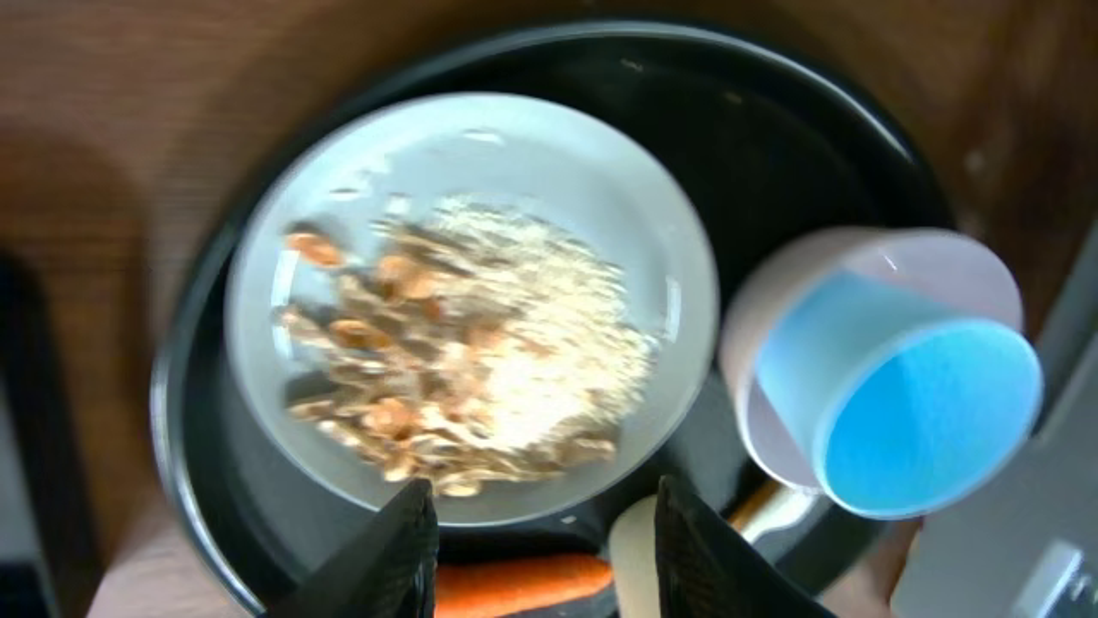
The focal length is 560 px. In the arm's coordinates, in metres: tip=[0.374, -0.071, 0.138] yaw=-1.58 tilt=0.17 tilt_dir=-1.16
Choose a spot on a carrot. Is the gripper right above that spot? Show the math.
Carrot: pixel (493, 589)
Spot straight below the gripper: (495, 268)
Gap right in the picture ≈ -0.005 m
Gap up in the picture ≈ -0.171 m
Picture right, in the arm's axes = (cos(yaw), sin(yaw)) = (cos(-1.58), sin(-1.58)) = (-0.009, -1.000)
Picture up, in the arm's axes = (-sin(yaw), cos(yaw)) = (1.000, -0.009)
Move = gap right × picture right + gap up × picture up = -0.005 × (-0.009, -1.000) + (-0.171) × (1.000, -0.009) = (-0.171, 0.007) m
Target = tip + move = (0.374, -0.071) + (-0.171, 0.007) = (0.203, -0.064) m
Distance to move = √((-0.171)² + 0.007²) = 0.171 m
Lined up (within 0.02 m)? 0.171 ≥ 0.02, so no
